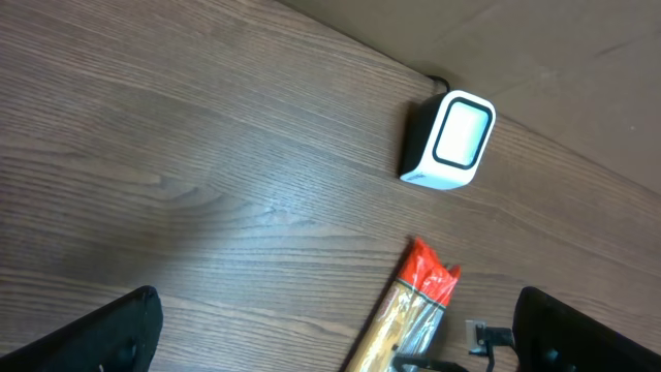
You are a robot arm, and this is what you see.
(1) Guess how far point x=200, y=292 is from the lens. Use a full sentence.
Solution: The range from the camera to point x=200, y=292 is 38.0 cm.
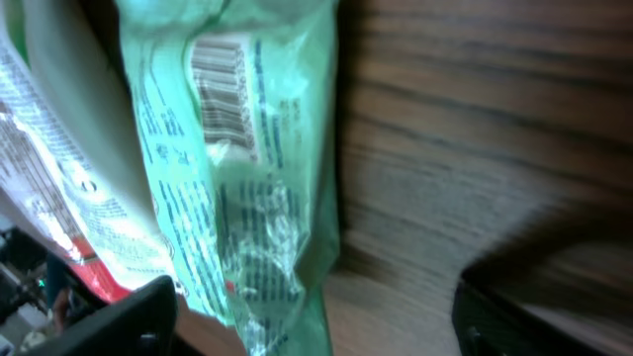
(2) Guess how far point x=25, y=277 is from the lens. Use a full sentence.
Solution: The range from the camera to point x=25, y=277 is 215.8 cm.
